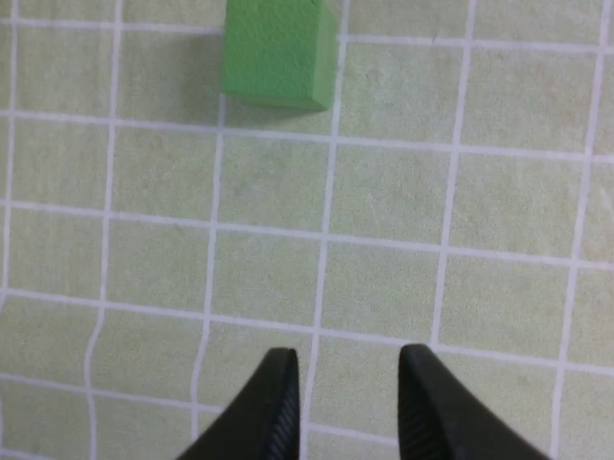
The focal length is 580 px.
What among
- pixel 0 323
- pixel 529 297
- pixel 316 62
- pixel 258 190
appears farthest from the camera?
pixel 0 323

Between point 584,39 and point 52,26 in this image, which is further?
point 52,26

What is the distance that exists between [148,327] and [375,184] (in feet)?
0.389

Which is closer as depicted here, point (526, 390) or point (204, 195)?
point (526, 390)

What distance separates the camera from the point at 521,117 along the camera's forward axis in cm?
22.1

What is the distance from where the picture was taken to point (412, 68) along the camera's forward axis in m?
0.228

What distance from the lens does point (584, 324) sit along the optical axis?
0.220 meters

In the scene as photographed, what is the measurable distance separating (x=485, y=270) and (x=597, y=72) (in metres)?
0.084

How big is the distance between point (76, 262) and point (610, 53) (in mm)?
235

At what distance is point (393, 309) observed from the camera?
23.5 centimetres

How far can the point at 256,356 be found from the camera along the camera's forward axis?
24.9cm

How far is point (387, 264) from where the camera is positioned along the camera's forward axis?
0.235m

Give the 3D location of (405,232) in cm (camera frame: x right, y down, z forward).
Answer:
(4.0, 0.1, 23.2)

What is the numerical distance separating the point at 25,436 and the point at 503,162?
24.8 centimetres

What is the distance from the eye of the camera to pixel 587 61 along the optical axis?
0.704 ft

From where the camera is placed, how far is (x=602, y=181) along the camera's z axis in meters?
0.215

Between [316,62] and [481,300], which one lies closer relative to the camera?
[316,62]

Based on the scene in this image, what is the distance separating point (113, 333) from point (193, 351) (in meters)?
0.038

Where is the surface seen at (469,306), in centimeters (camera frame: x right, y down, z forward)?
(6.4, 3.0, 22.9)

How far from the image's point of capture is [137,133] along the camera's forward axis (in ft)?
0.836

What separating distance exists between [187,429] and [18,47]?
0.610 feet

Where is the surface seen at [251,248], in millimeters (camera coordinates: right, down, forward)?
(-23, 8, 247)

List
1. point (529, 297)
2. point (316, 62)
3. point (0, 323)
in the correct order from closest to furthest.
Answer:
point (316, 62), point (529, 297), point (0, 323)
